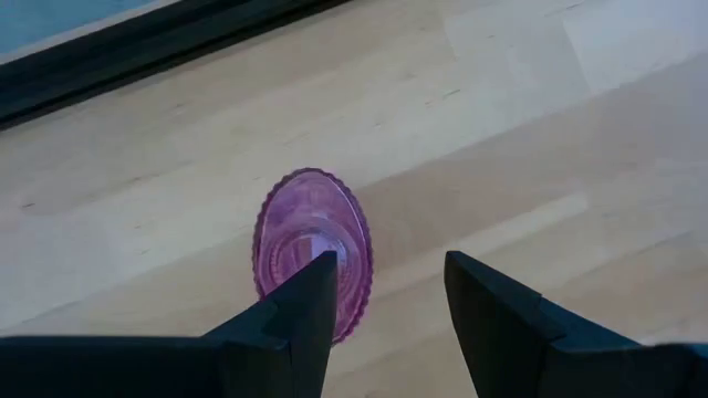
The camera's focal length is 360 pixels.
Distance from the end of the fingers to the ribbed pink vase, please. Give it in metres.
Approximately 0.030 meters
